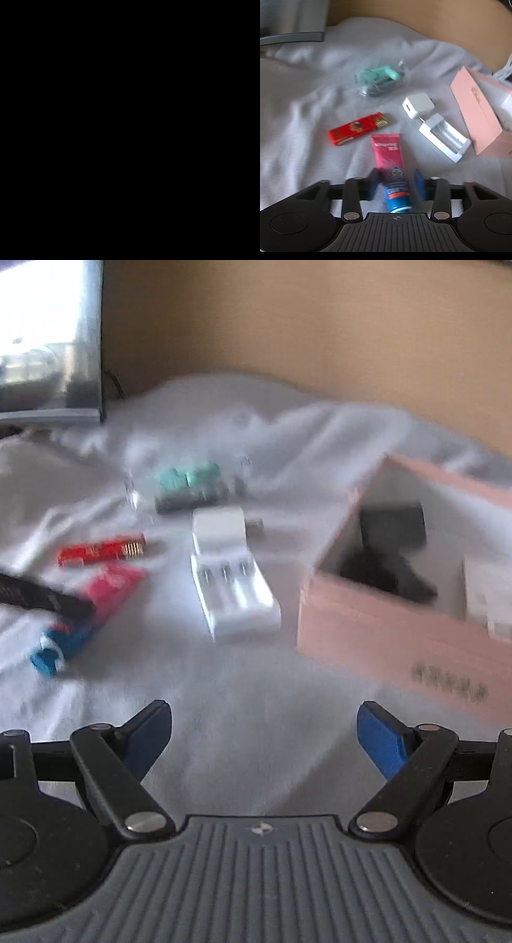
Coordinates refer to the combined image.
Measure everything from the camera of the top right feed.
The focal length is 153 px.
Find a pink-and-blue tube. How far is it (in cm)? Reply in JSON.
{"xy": [389, 155], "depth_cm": 15.4}
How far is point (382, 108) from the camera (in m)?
0.236
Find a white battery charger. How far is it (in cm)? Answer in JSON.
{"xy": [444, 137], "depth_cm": 23.4}
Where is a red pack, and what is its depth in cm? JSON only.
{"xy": [357, 128], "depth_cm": 19.2}
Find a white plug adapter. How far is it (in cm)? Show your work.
Pixel: (418, 105)
Edge pixels: (413, 94), (422, 115)
Size in pixels = sqrt((422 - 413)^2 + (115 - 94)^2) = 23 px
Actual size: about 3.7 cm
Depth = focal length * actual size / size in pixels = 153 * 3.7 / 23 = 24.6 cm
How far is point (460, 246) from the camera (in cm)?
4.4
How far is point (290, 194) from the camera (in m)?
0.123
